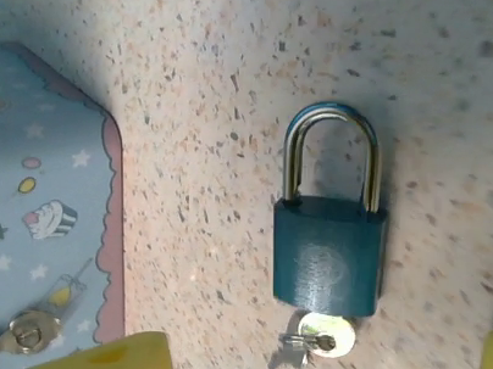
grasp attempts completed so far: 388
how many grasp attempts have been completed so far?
388 grasp attempts have been completed so far.
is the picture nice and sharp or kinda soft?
it's a bit soft and blurry, without much fine detail.
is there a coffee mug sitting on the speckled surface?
no, there's no coffee mug in view.
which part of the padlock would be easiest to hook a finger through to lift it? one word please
shackle
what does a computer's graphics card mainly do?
renders images for the screen
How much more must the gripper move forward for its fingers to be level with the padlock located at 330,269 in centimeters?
1.5 cm
